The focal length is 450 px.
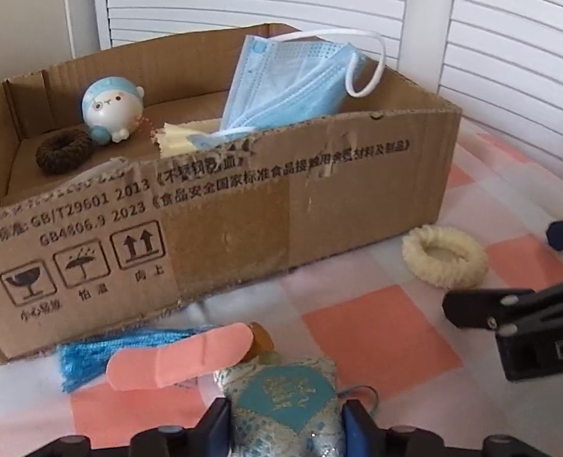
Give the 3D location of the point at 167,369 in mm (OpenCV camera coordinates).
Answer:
(-44, 53, 160)

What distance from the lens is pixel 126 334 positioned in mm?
187

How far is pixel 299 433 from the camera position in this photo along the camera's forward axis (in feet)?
0.405

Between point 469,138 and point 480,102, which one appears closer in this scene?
point 469,138

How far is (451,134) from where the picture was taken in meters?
0.212

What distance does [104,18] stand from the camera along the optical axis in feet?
2.820

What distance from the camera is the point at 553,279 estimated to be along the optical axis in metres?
0.218

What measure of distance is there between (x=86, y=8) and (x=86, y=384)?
948 mm

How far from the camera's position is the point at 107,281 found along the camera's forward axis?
175 millimetres

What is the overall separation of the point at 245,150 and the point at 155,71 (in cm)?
24.6

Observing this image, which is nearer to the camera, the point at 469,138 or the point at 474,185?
the point at 474,185

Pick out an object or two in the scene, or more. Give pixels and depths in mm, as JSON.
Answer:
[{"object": "blue tassel", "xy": [102, 360], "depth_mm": 176}, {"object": "round plush toy", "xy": [114, 108], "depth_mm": 294}, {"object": "brown scrunchie", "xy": [64, 153], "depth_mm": 277}, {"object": "cardboard box", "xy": [294, 201], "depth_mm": 194}, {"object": "blue-and-silver brocade sachet", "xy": [288, 429], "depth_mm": 125}, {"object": "blue face mask", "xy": [288, 87], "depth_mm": 218}]

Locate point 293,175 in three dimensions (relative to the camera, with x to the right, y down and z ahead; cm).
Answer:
(0.5, -2.2, 18.6)

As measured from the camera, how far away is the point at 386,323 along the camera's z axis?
0.200 m

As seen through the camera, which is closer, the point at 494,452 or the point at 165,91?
the point at 494,452

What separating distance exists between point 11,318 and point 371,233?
0.177 metres

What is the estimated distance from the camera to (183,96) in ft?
1.283

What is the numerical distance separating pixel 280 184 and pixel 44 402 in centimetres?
13.9
